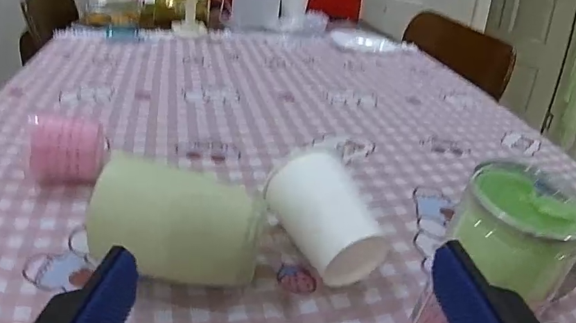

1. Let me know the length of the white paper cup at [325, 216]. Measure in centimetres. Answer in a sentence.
From one end to the other, the white paper cup at [325, 216] is roughly 10.5 cm.
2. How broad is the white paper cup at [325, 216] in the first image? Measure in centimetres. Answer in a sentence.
The real width of the white paper cup at [325, 216] in the first image is roughly 6.0 cm.
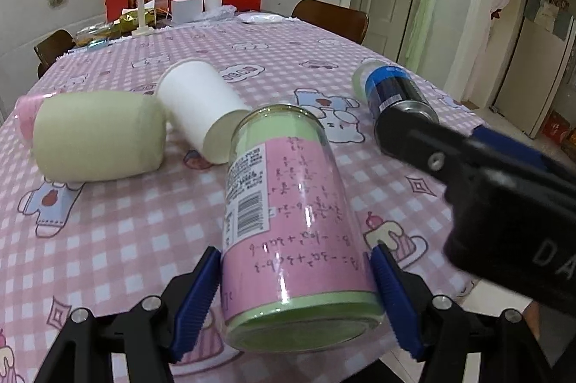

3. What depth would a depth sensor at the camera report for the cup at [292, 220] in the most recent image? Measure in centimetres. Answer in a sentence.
The cup at [292, 220] in the most recent image lies at roughly 10.0 cm from the camera.
